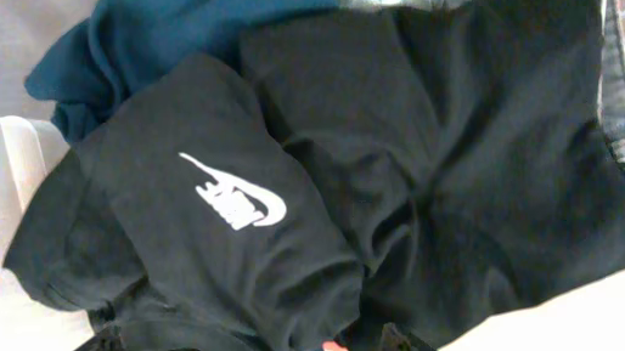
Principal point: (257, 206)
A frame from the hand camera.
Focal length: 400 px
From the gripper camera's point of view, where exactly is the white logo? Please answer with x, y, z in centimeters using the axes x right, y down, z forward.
(-1.4, -0.4, 17.3)
